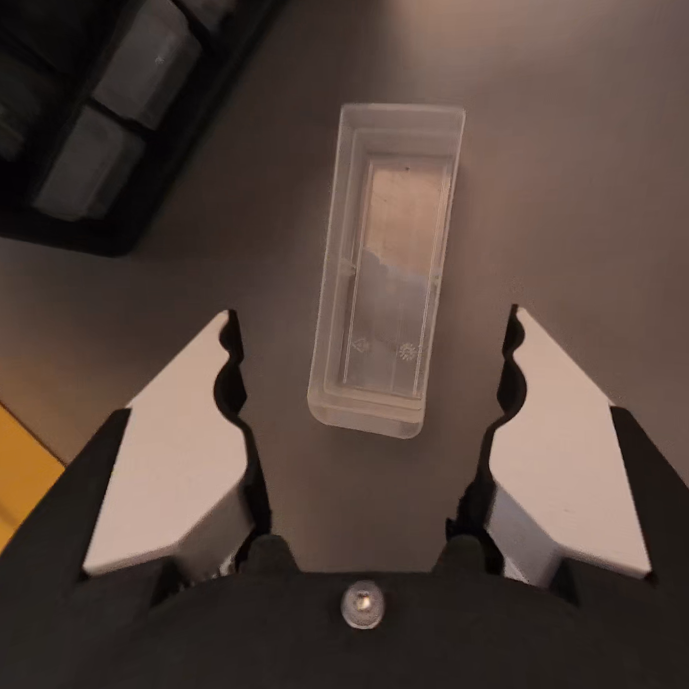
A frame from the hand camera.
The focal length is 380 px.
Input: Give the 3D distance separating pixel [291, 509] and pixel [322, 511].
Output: 0.8 inches
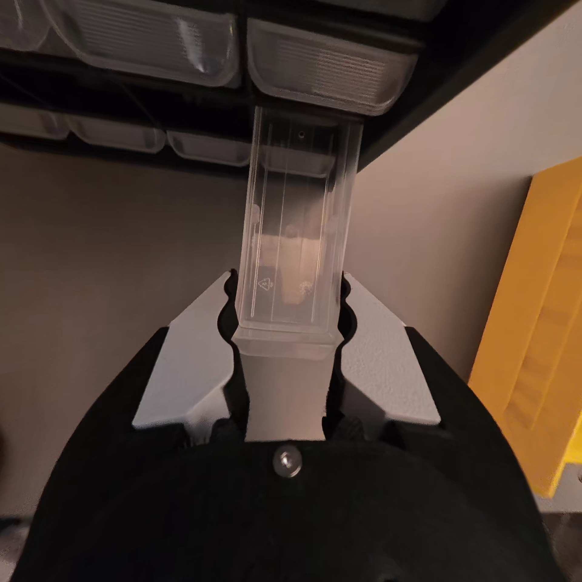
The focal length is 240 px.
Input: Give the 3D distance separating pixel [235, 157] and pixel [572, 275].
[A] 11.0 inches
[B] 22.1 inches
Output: A
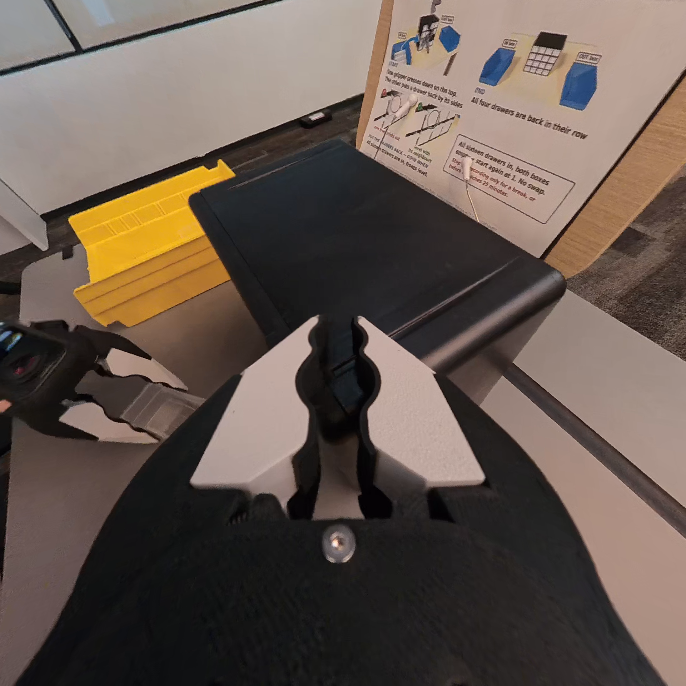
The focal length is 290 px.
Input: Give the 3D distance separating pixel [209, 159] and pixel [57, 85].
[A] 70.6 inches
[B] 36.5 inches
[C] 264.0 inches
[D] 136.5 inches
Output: B
